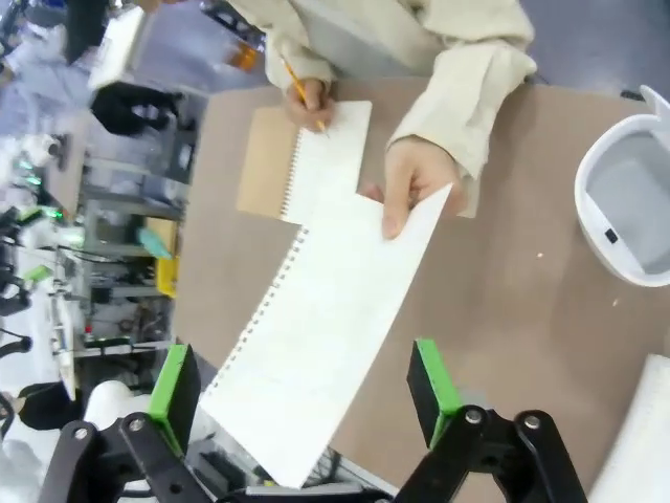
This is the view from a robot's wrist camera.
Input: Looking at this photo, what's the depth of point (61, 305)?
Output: around 192.9 cm
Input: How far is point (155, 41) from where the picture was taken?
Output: around 291.8 cm
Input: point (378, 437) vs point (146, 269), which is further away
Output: point (146, 269)
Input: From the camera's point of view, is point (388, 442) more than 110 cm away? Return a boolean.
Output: false
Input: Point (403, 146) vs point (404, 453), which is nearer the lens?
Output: point (403, 146)
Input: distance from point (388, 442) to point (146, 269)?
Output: around 227.4 cm
